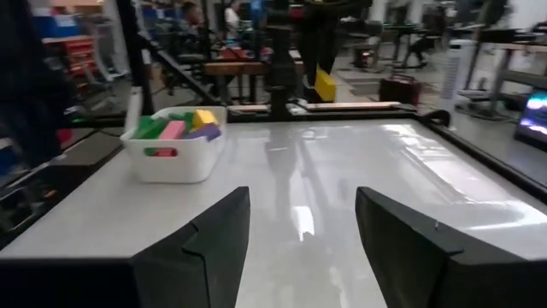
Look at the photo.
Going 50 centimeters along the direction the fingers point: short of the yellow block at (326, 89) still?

no

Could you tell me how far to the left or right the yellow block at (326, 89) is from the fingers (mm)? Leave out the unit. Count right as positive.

69

